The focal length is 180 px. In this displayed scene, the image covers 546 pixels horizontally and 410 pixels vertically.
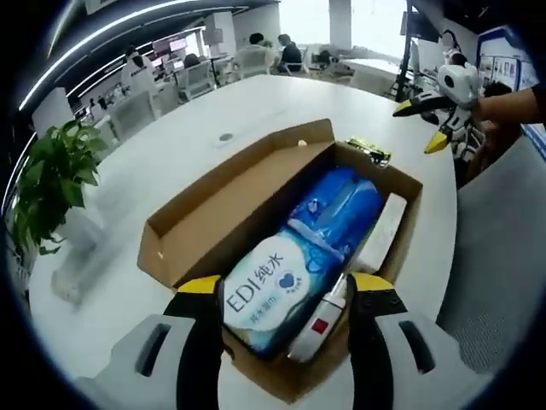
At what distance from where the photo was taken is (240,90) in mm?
790

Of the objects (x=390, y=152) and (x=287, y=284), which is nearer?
(x=287, y=284)

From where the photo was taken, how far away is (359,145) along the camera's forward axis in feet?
1.309

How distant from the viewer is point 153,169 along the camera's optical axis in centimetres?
41.3

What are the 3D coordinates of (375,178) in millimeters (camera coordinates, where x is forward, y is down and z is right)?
(245, -29, 141)

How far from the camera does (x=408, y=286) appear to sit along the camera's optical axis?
0.629 ft

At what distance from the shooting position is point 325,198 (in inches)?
9.15

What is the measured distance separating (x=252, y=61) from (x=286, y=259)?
2.897 meters

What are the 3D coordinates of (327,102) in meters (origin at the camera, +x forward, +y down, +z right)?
(0.589, -0.352, 0.169)

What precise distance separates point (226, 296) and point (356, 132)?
0.476 metres

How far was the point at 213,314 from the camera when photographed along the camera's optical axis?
69mm

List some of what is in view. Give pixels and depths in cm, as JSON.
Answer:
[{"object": "white carton", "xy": [379, 231], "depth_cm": 18.8}, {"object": "blue wet-wipe pack", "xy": [270, 290], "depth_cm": 15.8}, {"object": "white tube", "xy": [316, 329], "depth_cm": 15.4}, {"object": "cardboard shoe box", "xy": [183, 236], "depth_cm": 21.7}]

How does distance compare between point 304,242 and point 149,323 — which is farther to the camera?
point 304,242

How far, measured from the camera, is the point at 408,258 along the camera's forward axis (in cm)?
21.9

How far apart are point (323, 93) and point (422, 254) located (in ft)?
2.304

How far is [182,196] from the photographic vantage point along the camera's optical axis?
10.68 inches

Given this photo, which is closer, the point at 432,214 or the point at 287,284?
the point at 287,284

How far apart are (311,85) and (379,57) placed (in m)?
4.026
